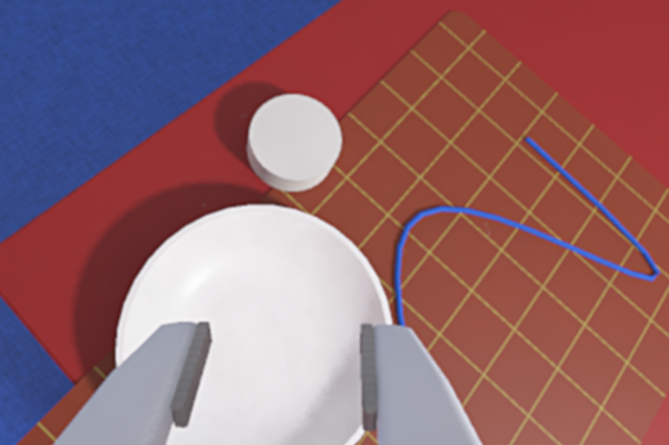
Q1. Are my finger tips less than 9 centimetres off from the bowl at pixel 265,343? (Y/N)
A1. N

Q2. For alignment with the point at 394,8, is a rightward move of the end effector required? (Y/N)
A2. Y

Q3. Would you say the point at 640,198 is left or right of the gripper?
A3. Right

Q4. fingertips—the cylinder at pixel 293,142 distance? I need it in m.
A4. 0.225 metres

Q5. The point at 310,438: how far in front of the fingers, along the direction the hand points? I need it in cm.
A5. 10.7 centimetres

